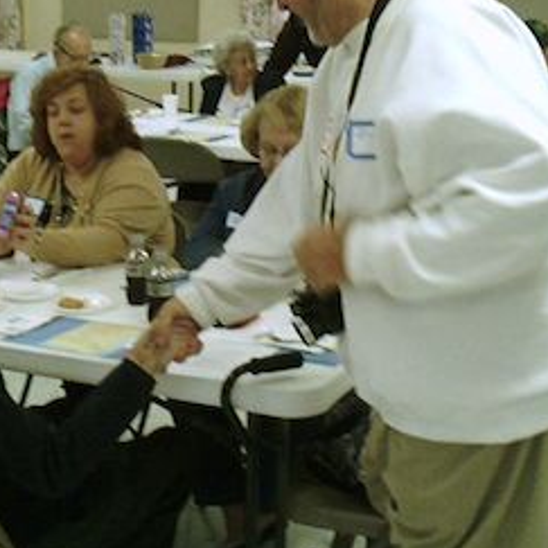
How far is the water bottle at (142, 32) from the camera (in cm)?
770.3
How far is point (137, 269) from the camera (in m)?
2.77
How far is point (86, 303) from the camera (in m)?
2.72
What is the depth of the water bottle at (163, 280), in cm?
265.2
